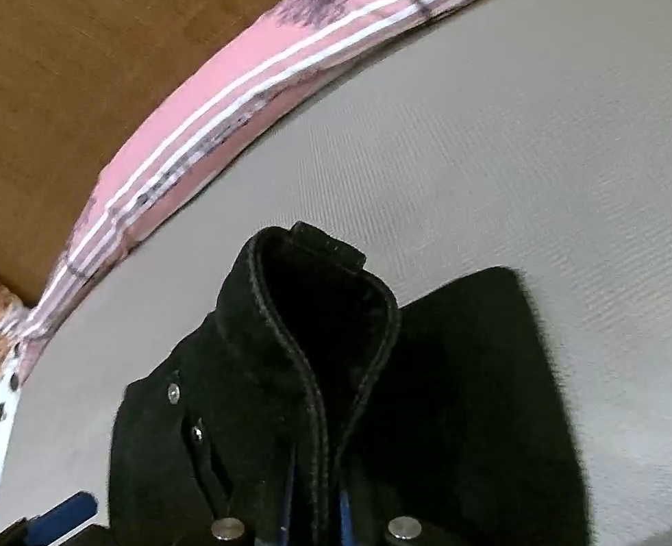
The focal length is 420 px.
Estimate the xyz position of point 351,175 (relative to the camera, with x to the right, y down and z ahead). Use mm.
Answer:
(12, -74, 316)

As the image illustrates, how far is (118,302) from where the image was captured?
0.50 metres

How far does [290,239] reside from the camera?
0.12m

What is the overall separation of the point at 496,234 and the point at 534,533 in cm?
14.2

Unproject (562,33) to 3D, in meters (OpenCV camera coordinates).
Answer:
(0.180, -0.200, 0.265)

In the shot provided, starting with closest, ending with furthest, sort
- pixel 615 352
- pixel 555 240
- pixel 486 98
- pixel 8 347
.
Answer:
pixel 615 352 < pixel 555 240 < pixel 486 98 < pixel 8 347

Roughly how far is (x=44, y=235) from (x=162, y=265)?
50.3cm

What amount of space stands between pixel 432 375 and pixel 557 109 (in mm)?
186

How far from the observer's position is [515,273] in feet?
0.56

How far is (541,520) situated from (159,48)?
0.67 m

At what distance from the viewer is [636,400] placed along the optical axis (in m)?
0.12

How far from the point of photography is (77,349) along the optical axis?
0.53 m

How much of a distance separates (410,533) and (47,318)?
77.7 centimetres

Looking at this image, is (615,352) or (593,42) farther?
(593,42)

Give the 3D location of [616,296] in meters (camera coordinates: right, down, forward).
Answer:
(0.117, 0.005, 0.149)

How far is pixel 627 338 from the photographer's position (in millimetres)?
137

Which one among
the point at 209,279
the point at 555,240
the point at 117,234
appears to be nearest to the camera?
the point at 555,240

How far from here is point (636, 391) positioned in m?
0.12

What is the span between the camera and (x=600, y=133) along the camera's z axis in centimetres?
19.7

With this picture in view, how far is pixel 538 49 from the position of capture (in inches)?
10.63

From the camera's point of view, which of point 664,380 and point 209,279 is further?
point 209,279

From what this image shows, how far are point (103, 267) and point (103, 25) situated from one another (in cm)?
37.4
